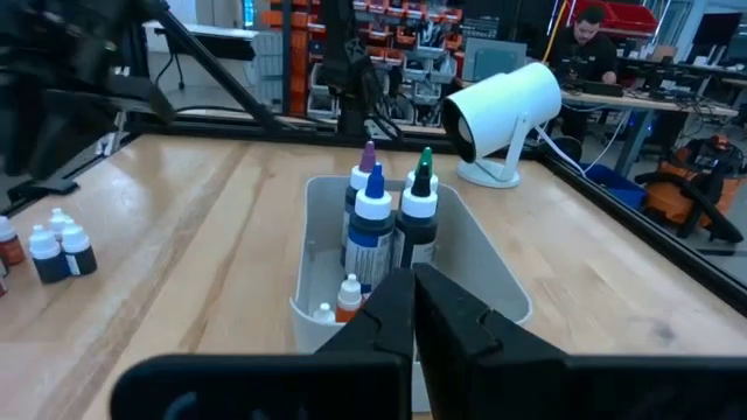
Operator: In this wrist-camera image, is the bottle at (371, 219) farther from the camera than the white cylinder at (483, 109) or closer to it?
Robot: closer
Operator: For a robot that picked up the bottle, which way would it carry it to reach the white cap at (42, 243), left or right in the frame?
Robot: left
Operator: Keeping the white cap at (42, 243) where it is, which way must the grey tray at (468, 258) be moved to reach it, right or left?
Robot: left
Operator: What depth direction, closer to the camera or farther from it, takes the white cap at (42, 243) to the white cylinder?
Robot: farther
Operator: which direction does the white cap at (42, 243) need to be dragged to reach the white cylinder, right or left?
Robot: right
